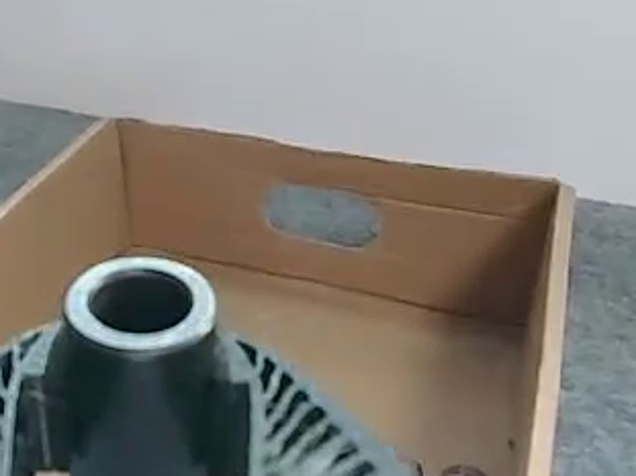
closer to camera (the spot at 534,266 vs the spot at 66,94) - The spot at 534,266
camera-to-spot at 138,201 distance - 40 cm
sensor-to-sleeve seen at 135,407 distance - 11 cm
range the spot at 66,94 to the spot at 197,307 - 47 cm
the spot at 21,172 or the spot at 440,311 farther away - The spot at 21,172
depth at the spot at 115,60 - 53 cm
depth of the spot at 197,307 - 11 cm
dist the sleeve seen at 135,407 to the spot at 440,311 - 29 cm
